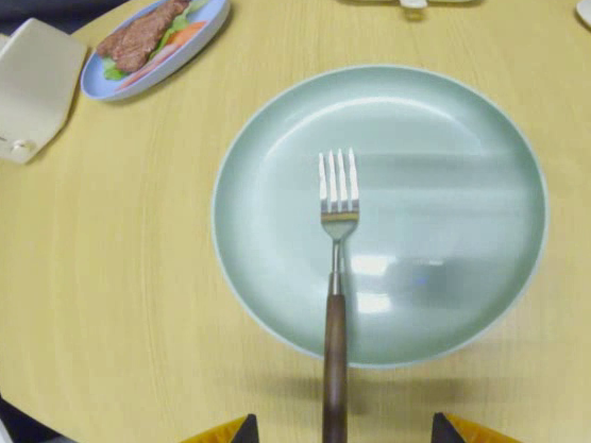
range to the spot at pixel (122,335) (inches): 10
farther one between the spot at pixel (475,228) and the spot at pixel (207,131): spot at pixel (207,131)
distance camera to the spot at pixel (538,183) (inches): 6
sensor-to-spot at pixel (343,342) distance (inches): 7
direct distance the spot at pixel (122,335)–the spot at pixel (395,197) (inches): 10
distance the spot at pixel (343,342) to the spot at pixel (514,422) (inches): 5
